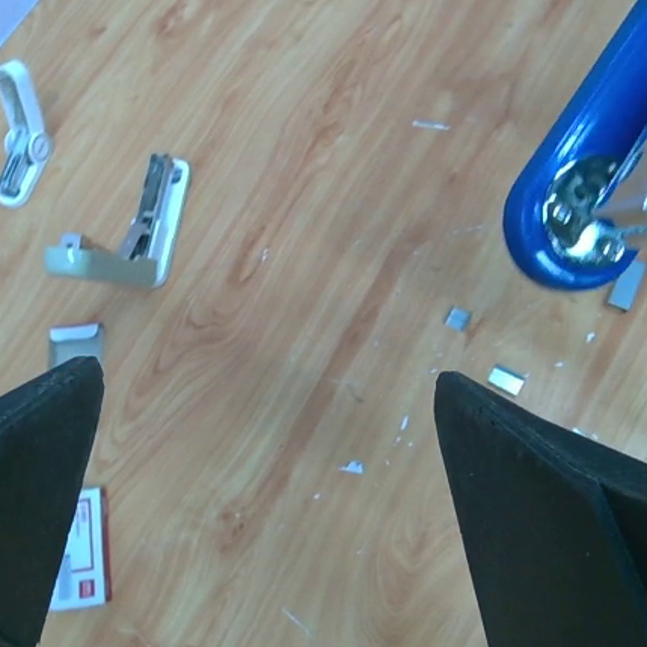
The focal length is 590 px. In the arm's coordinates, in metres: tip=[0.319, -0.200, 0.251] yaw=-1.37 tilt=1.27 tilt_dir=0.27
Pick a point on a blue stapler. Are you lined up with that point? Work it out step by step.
Blue stapler: at (635, 166)
Going straight down, the gripper lands at: (359, 478)
Gap right in the image ≈ 0.089 m
Gap up in the image ≈ 0.040 m
Image right, in the arm's axes = (cos(yaw), sin(yaw)) = (cos(-1.37), sin(-1.37)) = (0.199, -0.980)
Image up, in the arm's axes = (-sin(yaw), cos(yaw)) = (0.980, 0.199)
Move = gap right × image right + gap up × image up = 0.089 × (0.199, -0.980) + 0.040 × (0.980, 0.199) = (0.057, -0.079) m
Goal = tip + move = (0.319, -0.200) + (0.057, -0.079) = (0.376, -0.279) m
Distance to move = √(0.057² + (-0.079)²) = 0.097 m
Lined up (within 0.02 m)? 0.097 ≥ 0.02, so no
